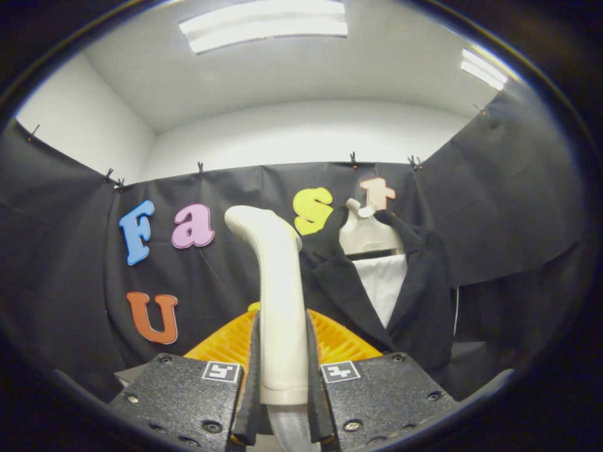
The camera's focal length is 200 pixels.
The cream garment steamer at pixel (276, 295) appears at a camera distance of 11.8 cm.
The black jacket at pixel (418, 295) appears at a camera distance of 30.3 cm.
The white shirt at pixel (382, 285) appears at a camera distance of 33.5 cm.
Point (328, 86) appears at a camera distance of 126.3 cm.
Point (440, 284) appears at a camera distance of 31.6 cm.
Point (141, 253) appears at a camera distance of 73.3 cm.
